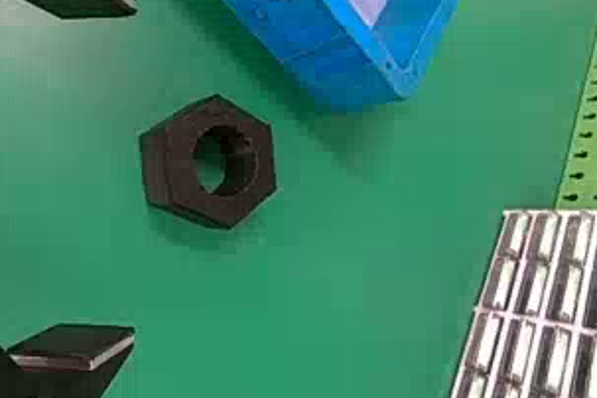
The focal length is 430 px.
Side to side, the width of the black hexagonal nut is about nine centimetres.
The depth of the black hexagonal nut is thirty centimetres.
